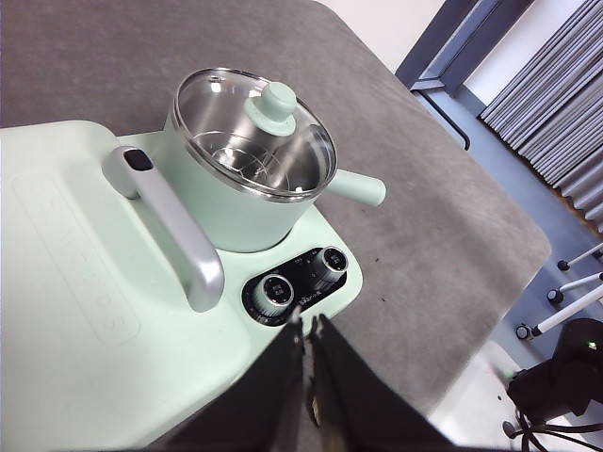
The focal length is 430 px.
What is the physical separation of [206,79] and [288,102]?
0.292 feet

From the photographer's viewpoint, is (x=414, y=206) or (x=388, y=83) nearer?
(x=414, y=206)

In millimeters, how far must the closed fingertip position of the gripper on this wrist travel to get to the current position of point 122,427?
191

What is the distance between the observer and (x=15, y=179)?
30.6 cm

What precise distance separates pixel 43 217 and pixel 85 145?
0.081m

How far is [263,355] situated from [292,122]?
30.6cm

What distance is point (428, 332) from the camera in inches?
21.65

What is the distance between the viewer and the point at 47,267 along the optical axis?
282 mm

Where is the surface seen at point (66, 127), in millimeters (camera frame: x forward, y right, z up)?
(356, -200, 82)

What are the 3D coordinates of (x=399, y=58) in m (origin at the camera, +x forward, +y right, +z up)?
(1.545, 0.325, 0.604)

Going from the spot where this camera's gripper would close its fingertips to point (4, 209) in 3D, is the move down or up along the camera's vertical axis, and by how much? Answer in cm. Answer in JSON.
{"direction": "up", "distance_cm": 4.1}

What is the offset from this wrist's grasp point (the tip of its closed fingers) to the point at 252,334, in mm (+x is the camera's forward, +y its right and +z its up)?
(241, -48, -63)

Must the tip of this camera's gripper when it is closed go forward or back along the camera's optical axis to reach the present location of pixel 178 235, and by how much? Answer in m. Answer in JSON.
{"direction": "forward", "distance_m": 0.185}

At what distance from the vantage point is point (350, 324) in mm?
496

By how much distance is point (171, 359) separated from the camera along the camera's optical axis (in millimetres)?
286

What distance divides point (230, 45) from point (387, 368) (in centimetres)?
57.5

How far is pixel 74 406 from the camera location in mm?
246

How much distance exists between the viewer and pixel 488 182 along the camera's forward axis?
0.908 metres

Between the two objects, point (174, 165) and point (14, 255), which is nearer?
point (14, 255)

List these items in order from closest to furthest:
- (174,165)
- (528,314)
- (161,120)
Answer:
(174,165) < (161,120) < (528,314)

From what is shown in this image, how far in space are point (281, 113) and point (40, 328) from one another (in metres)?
0.233

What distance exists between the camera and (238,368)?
31.0cm

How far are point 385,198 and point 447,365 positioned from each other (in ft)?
0.892

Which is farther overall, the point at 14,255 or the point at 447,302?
the point at 447,302

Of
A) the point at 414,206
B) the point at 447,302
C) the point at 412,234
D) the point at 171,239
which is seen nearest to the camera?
the point at 171,239

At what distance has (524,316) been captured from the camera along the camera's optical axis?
208.1cm

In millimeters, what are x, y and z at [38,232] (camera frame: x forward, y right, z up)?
(292, -184, -4)
